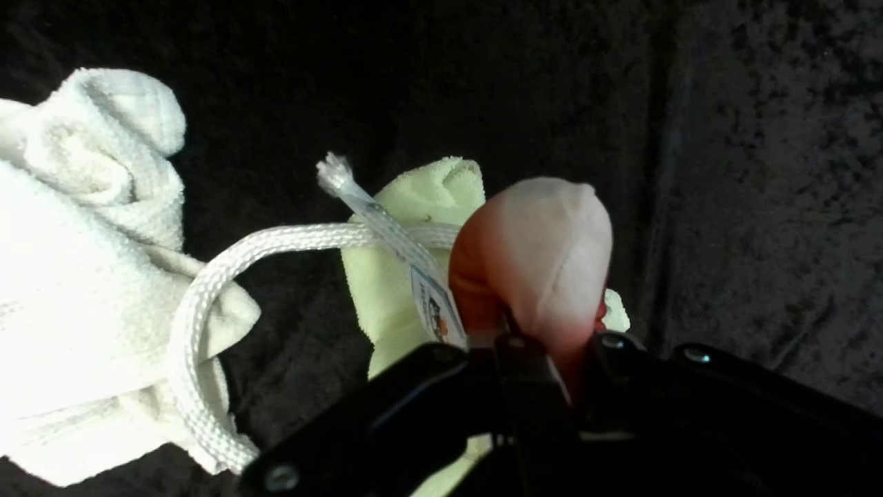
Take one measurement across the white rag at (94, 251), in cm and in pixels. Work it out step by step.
Real size ≈ 19.9 cm
Edge pixels: (79, 70), (112, 466)
Apparent size = √((112 − 79)² + (466 − 70)²) = 397 px
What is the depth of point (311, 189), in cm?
27.4
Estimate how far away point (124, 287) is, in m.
0.233
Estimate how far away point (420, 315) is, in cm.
24.9
